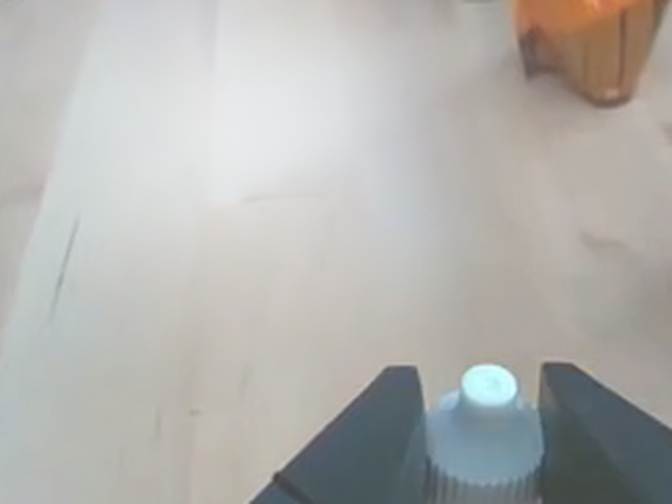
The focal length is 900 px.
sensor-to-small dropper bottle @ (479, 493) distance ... 9.4 cm.
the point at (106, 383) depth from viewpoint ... 20.0 cm.
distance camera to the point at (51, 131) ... 28.6 cm.
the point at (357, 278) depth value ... 21.8 cm.
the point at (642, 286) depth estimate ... 20.5 cm.
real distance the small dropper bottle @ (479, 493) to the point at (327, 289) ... 12.5 cm.
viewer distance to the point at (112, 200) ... 25.3 cm.
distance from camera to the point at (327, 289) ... 21.6 cm.
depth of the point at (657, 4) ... 25.5 cm.
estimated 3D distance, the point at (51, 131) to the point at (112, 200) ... 4.8 cm.
